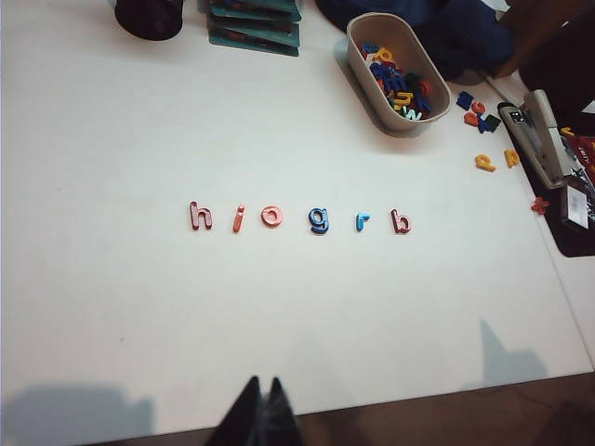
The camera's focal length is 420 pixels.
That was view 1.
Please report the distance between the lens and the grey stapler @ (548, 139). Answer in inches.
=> 26.1
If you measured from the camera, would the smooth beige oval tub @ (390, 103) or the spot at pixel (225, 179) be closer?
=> spot at pixel (225, 179)
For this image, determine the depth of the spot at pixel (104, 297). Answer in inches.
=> 15.7
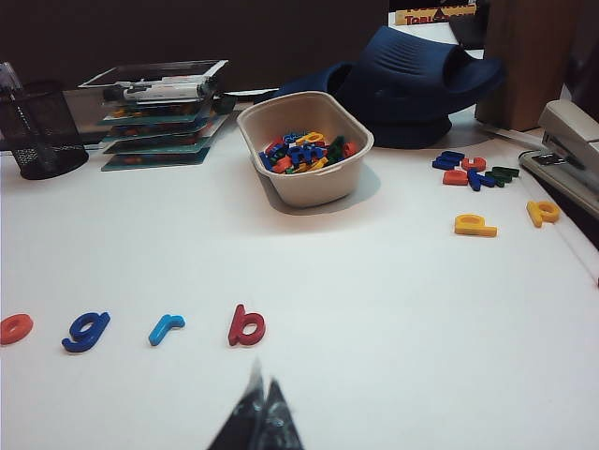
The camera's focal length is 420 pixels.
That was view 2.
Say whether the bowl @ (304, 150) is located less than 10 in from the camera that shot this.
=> no
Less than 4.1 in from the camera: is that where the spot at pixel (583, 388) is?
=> no
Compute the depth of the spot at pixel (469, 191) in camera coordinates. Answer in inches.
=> 16.1
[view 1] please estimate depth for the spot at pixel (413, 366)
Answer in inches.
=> 18.5
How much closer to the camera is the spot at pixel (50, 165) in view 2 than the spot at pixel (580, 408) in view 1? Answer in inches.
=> 34.3
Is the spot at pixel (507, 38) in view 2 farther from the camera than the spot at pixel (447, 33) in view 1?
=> no
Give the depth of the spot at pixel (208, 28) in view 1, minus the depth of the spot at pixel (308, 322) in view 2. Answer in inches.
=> 11.9
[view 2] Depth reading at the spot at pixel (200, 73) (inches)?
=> 23.8
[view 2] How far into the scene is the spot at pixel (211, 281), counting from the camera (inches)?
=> 13.3
